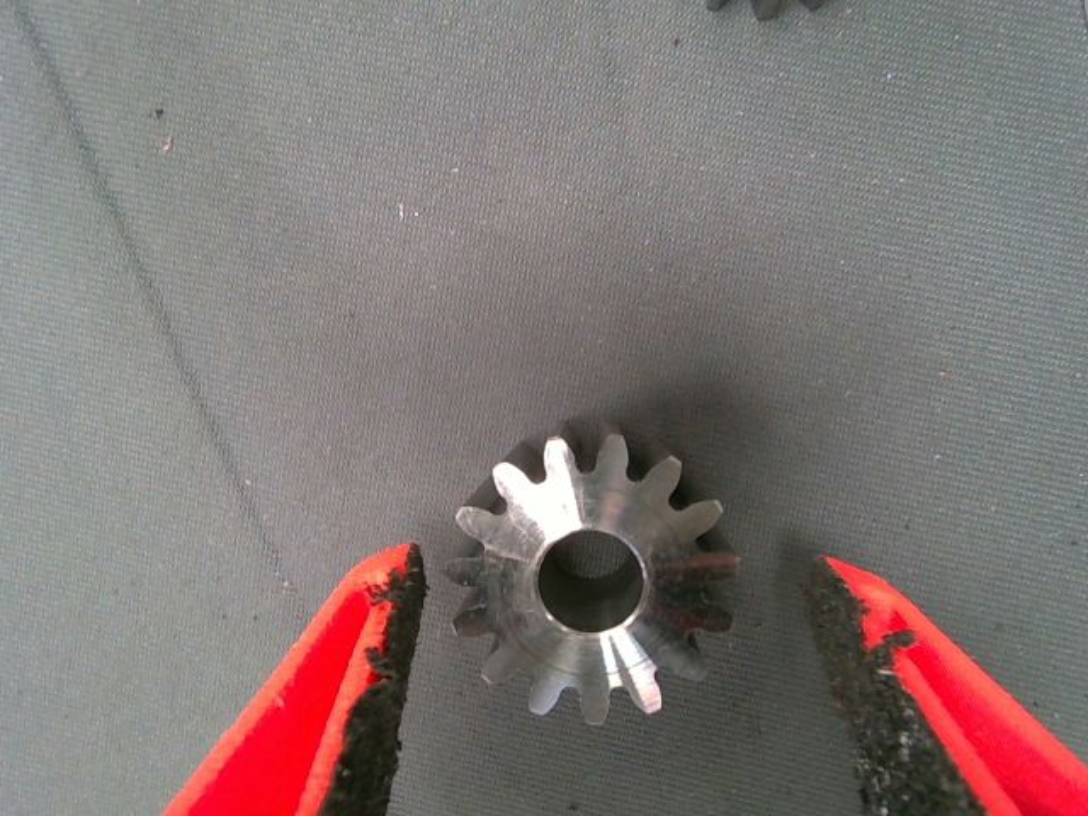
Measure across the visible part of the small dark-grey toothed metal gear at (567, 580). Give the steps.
True size ~ 4.0 cm
Opposite edges: (472, 586), (732, 571)
Apparent size = sqrt((732 - 472)**2 + (586 - 571)**2) = 260 px
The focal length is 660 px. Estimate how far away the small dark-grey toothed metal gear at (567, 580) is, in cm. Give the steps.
Distance from the camera = focal length * true size / apparent size = 660 * 4.0 / 260 = 10.2 cm
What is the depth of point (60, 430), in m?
0.12
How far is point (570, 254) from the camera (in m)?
0.11
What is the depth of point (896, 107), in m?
0.11
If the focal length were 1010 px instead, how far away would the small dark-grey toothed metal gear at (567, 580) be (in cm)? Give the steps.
Distance from the camera = focal length * true size / apparent size = 1010 * 4.0 / 260 = 15.5 cm
